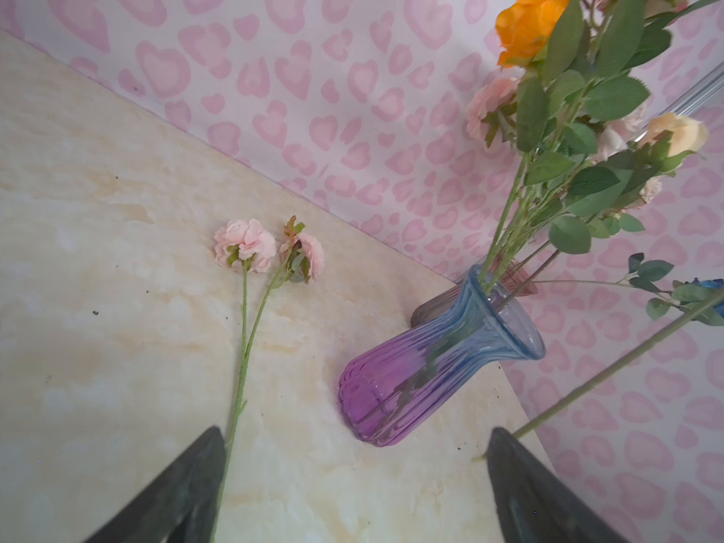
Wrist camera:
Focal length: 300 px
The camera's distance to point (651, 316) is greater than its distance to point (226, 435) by 26.0 cm.
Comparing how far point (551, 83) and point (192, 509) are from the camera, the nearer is point (192, 509).
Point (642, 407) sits 64.5 cm from the camera.
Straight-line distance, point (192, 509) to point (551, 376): 88.9 cm.
